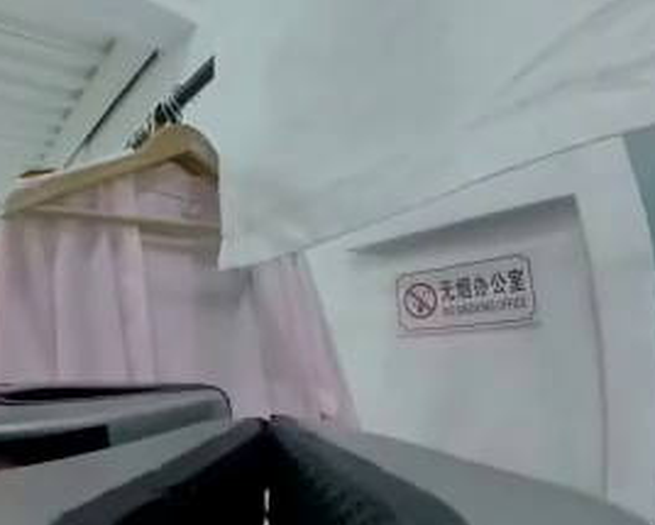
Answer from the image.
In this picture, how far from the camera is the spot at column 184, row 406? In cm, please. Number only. 12.3
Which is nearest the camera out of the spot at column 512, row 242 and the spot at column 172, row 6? spot at column 512, row 242
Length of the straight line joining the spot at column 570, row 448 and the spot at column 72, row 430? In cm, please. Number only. 66.5
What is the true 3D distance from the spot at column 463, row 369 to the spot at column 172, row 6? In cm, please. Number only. 150.3
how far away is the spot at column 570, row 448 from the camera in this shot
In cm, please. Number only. 51.0
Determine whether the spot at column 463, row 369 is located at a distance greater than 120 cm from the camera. No.
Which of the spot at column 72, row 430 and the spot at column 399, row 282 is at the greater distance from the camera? spot at column 399, row 282
